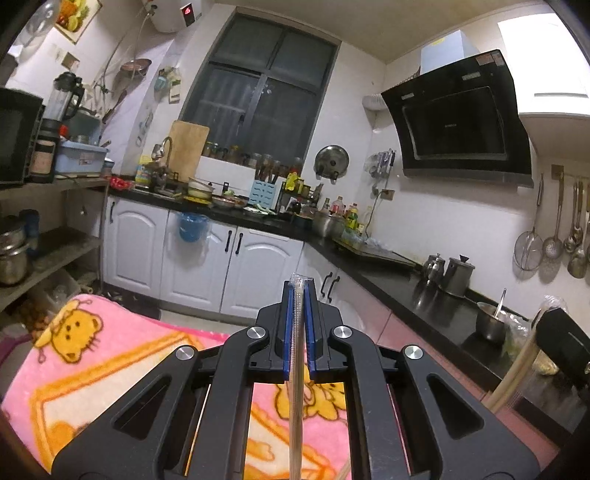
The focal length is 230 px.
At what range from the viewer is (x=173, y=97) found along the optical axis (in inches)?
55.43

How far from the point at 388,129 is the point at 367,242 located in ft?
3.43

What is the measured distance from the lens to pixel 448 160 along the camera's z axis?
0.96 m

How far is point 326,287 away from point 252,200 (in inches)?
39.73

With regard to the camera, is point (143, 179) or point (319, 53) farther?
point (319, 53)

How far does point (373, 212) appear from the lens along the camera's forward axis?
169.3 cm

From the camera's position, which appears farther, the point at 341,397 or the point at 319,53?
the point at 319,53

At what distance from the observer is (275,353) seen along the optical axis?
70 mm

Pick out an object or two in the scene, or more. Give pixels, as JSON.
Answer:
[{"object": "pink blanket", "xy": [111, 355]}, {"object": "clear-wrapped straw", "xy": [297, 332]}]

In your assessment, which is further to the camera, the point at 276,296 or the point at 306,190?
the point at 306,190

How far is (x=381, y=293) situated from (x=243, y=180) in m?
1.41

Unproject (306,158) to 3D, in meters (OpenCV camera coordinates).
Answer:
(0.094, -0.639, 1.828)

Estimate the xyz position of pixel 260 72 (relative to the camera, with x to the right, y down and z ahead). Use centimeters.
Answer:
(-31.9, -148.1, 167.9)

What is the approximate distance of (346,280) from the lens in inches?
34.88

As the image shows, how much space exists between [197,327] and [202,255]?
45.9 cm

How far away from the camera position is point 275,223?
4.564ft

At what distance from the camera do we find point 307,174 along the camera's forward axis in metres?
1.85

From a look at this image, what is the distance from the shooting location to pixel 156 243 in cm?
114.5
